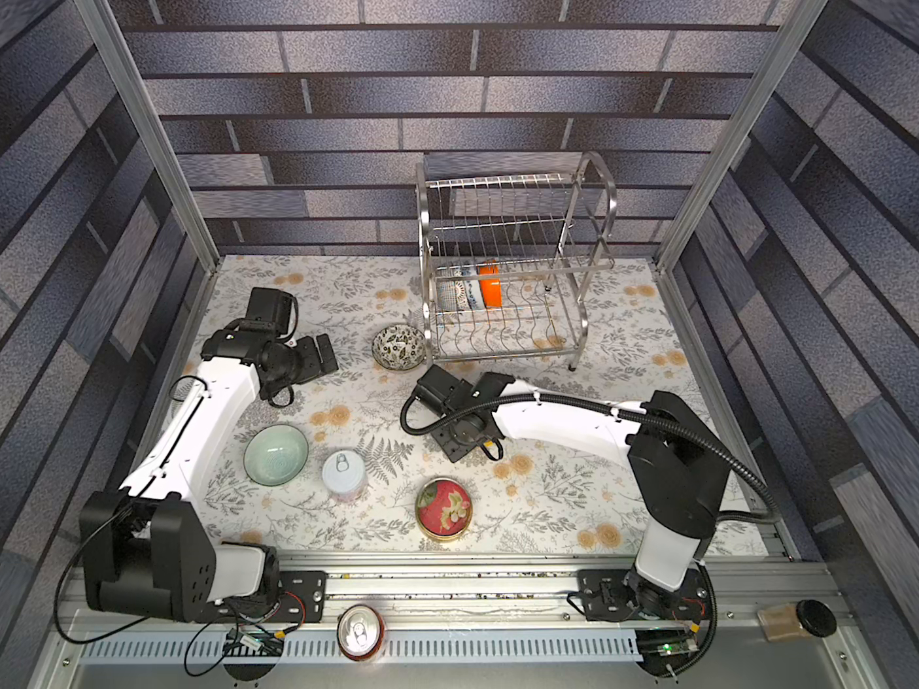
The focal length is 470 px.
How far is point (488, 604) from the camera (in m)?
0.757
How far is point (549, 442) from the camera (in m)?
0.579
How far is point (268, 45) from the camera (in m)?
0.865
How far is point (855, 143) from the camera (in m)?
0.725
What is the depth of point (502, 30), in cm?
86.0
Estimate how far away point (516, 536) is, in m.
0.818
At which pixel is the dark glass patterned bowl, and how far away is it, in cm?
(448, 289), 100.6 cm
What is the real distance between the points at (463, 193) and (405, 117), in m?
0.242
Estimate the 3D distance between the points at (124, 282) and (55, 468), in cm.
34.5
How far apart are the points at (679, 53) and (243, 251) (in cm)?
106.9
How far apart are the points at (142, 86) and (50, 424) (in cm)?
63.3
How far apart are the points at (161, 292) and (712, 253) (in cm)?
125.1
